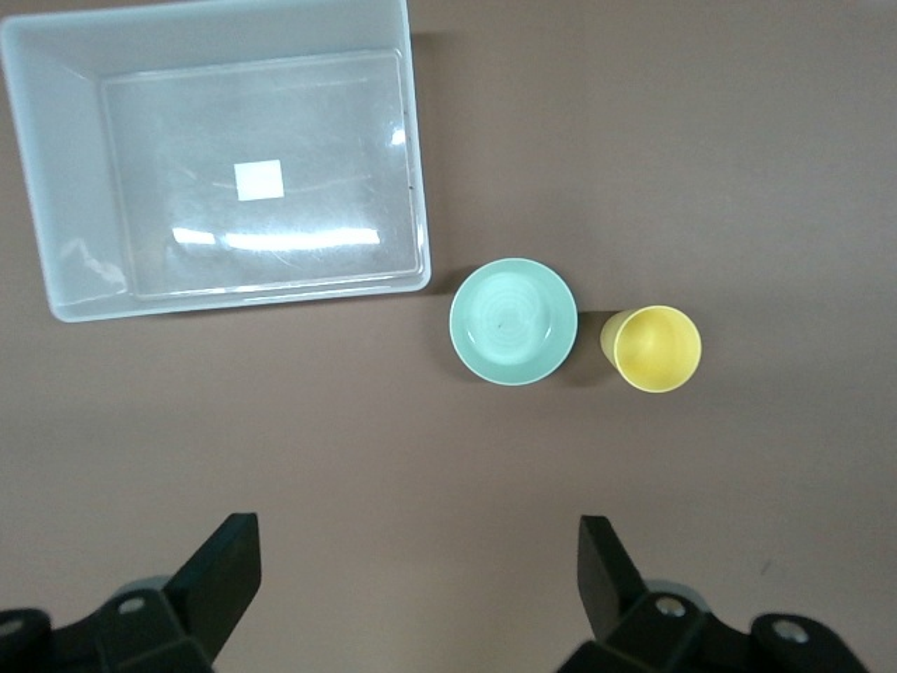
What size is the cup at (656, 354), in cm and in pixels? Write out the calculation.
Physical size ≈ 7.9 cm
Opposite edges: (656, 306), (656, 393)
Size in the image = 393 − 306 = 87 px
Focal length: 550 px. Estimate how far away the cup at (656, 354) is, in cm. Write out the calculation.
Distance = focal length × physical size / size in the image = 550 × 7.9 / 87 = 49.9 cm
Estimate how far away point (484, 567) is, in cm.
58.5
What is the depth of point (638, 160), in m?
0.532
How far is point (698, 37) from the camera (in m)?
0.517
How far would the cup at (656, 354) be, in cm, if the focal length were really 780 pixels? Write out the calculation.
Distance = focal length × physical size / size in the image = 780 × 7.9 / 87 = 70.8 cm
